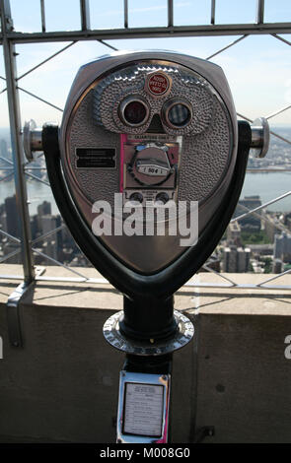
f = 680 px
> Does the width of the chrome trim ring @ 125,105 exceed 70 millimeters?
no
> Work out how long the circular base plate is. Answer in millimetres. Leave out the unit.
155
> What depth does the camera see the chrome trim ring @ 125,105 at in millimetres? Leave out the unit.
1010
